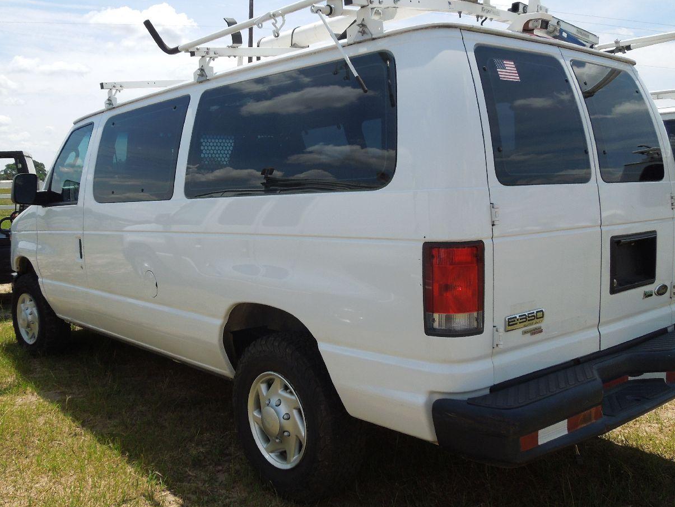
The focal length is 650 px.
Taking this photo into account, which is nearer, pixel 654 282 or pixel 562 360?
pixel 562 360

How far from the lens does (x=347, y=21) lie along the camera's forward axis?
14.1 ft

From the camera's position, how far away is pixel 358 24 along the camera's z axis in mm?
2875

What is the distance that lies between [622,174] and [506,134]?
90cm

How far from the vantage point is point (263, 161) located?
3233mm

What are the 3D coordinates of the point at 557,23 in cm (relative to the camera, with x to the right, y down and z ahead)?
(110, -116, 329)

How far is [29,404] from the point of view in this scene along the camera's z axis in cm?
455

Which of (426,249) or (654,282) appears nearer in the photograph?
(426,249)

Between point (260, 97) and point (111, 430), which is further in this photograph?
point (111, 430)

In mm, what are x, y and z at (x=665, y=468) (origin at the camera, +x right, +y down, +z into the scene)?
(1729, 1132, 3569)

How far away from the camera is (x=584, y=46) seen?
11.6ft

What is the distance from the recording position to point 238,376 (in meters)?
3.39

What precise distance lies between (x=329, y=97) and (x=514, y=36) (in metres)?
0.87

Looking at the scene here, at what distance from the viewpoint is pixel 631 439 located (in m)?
3.94

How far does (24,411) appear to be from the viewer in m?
4.37

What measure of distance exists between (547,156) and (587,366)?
0.93 metres

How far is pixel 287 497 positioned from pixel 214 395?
1.70m

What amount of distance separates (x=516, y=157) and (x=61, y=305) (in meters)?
4.00

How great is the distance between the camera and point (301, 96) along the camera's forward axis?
312cm

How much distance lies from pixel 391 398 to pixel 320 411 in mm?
441

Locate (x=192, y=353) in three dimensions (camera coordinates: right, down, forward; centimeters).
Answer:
(-87, 60, 383)

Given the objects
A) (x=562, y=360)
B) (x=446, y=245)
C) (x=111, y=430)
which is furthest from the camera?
(x=111, y=430)

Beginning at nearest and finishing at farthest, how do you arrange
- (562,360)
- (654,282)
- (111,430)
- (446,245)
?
1. (446,245)
2. (562,360)
3. (654,282)
4. (111,430)
